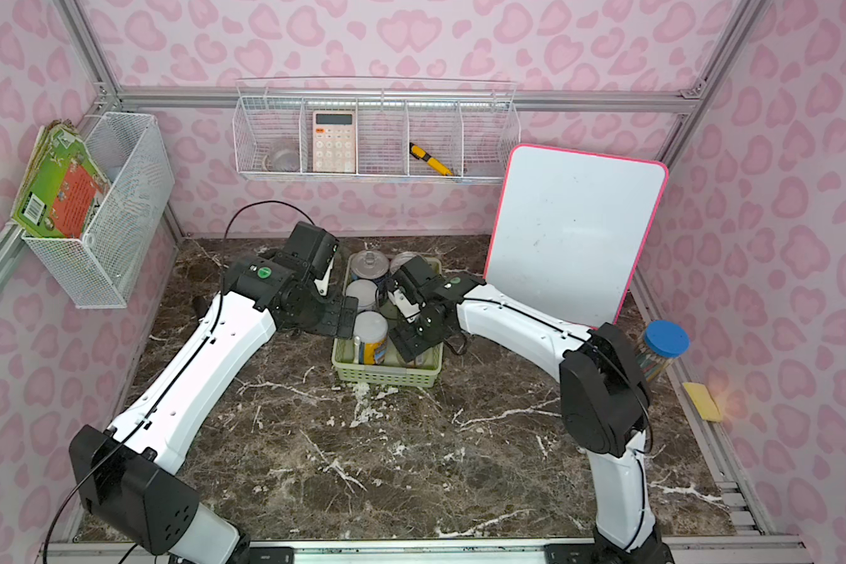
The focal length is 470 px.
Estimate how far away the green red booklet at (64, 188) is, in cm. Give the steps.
Real size ~ 17.5 cm
Opposite edges: (47, 238), (81, 137)
Size in pixels = sqrt((81 - 47)**2 + (238 - 137)**2) = 107 px
Distance = focal length * real size / size in pixels = 470 * 17.5 / 107 = 76.9 cm
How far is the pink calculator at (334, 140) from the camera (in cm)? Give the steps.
Real size ~ 12.7 cm
Opposite edges: (334, 109), (334, 172)
Size in pixels = 172 - 109 = 63 px
Distance = focal length * real size / size in pixels = 470 * 12.7 / 63 = 94.7 cm
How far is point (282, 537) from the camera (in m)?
0.790
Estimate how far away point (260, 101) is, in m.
0.950
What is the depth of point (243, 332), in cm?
49.0
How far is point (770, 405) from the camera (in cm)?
83.9
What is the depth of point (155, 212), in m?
0.933
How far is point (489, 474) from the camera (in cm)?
84.6
